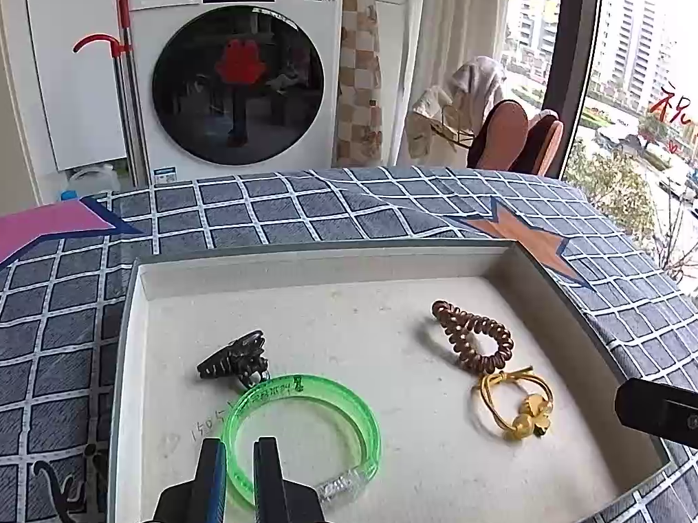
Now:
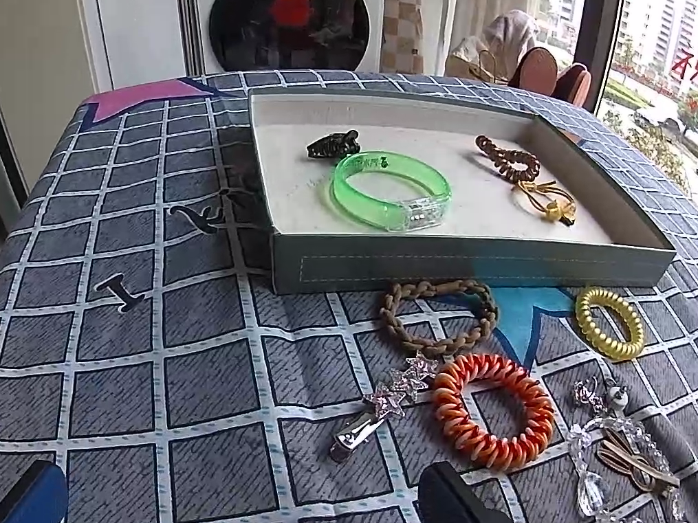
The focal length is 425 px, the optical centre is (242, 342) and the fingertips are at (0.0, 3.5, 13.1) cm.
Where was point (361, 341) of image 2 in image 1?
out of view
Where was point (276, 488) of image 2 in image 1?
out of view
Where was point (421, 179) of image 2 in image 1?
[345, 408]
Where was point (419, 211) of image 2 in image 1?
[330, 496]
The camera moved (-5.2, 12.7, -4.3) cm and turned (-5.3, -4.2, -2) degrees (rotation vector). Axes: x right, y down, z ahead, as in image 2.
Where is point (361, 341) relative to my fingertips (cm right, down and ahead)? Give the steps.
Same point in image 1: out of view, so can't triangulate
Estimated depth ≈ 18.1 cm
Right of the camera = (x − centre x) × depth ÷ focal length = (361 − 242) × 18.1 ÷ 425 = 5.1 cm
Down from the camera = (y − centre y) × depth ÷ focal length = (341 − 342) × 18.1 ÷ 425 = 0.0 cm
Offset = (right, down, depth) − fingertips = (5.1, 0.0, 18.1) − (0.0, 3.5, 13.1) = (5.1, -3.5, 5.0) cm
Would closing now pinch that exact spot? no
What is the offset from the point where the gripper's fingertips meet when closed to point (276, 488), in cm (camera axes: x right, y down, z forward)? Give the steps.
Same point in image 1: out of view, so can't triangulate
Estimated depth ≈ 14.1 cm
Right of the camera ≈ 1.2 cm
Down from the camera ≈ 5.1 cm
Offset = (right, down, depth) − fingertips = (1.2, 5.1, 14.1) − (0.0, 3.5, 13.1) = (1.2, 1.6, 1.0) cm
Would closing now pinch that exact spot? no
